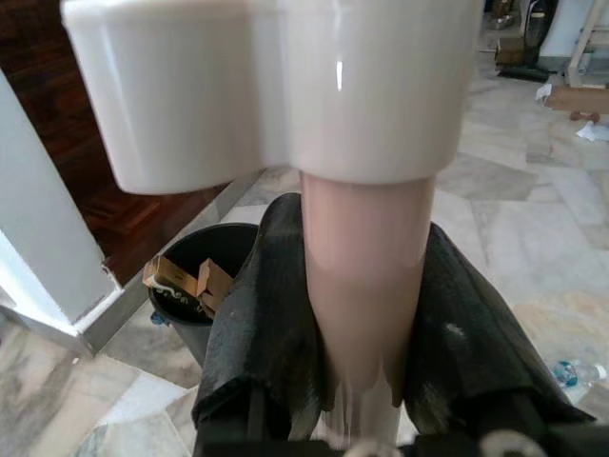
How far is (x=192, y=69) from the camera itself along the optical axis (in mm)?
68

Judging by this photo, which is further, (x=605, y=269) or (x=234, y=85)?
(x=605, y=269)

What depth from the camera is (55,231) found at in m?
0.820

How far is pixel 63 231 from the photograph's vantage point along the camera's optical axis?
0.834 m

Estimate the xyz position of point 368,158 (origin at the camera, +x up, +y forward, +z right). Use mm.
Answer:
(12, 71, 12)

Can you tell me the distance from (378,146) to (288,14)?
27 mm

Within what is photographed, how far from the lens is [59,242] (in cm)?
83.3

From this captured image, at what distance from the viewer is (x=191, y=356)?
0.944 meters

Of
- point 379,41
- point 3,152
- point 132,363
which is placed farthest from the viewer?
point 132,363

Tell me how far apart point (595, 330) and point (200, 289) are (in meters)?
0.908

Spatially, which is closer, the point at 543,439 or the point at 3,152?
the point at 543,439

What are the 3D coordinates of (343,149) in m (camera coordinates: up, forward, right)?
(0.014, 0.071, 0.007)

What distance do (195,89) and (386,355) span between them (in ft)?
0.190

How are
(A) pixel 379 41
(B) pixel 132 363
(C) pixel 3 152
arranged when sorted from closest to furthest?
1. (A) pixel 379 41
2. (C) pixel 3 152
3. (B) pixel 132 363

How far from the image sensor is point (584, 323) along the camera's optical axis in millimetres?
916

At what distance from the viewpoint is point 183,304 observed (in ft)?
2.515

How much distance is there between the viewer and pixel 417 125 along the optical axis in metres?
0.069

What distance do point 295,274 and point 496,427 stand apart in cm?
5.4

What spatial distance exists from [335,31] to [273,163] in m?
0.029

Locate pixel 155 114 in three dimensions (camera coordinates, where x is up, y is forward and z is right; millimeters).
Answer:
(20, 71, -28)

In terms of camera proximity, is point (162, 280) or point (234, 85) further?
point (162, 280)

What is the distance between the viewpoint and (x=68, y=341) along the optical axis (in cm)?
97.5

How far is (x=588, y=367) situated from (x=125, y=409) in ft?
3.361
